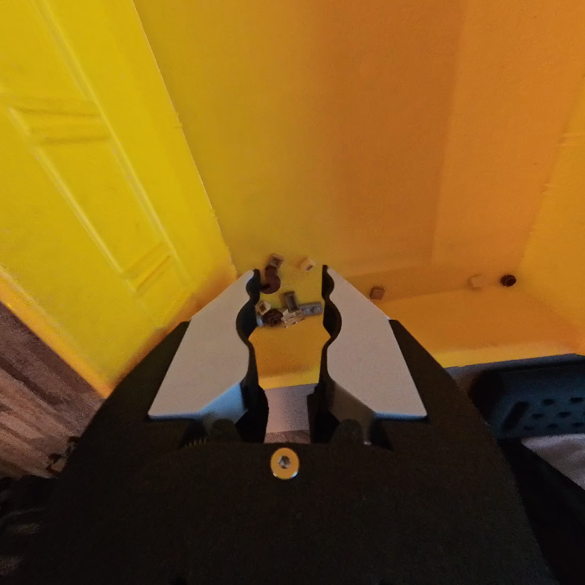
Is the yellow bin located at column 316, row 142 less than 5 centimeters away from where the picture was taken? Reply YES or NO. NO
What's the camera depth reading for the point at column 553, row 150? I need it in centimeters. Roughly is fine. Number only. 12
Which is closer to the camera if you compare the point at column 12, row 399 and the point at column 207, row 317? point at column 207, row 317
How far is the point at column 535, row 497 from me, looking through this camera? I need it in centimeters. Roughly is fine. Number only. 22
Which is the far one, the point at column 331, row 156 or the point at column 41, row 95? point at column 331, row 156
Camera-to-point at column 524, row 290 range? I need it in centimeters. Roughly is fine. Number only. 16
